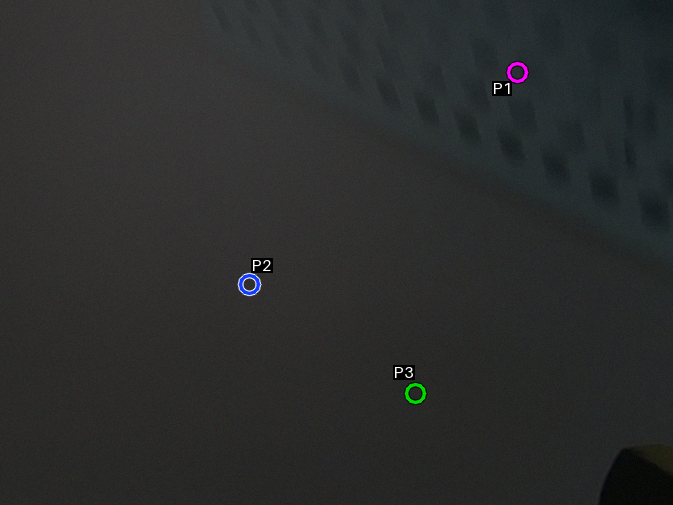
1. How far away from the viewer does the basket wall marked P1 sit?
Close to 8.6 in.
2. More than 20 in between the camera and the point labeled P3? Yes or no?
no
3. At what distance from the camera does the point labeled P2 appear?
Its depth is about 8.9 in.
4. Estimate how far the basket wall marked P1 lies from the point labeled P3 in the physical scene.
About 3.8 in, straight-line.
